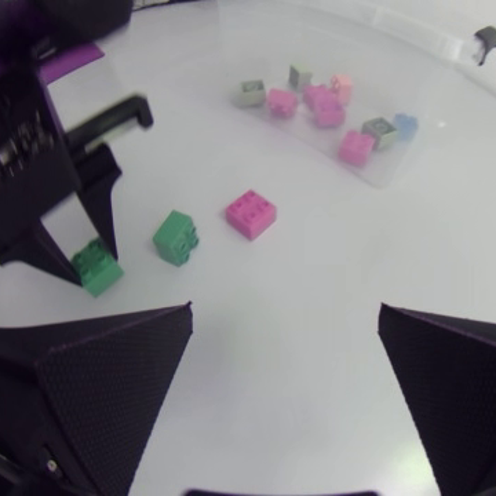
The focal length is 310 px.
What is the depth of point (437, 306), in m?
0.245
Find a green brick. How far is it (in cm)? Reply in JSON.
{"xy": [98, 269], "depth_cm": 19.7}
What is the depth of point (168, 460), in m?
0.161
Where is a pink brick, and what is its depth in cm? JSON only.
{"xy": [251, 214], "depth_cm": 25.8}
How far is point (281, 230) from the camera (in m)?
0.278
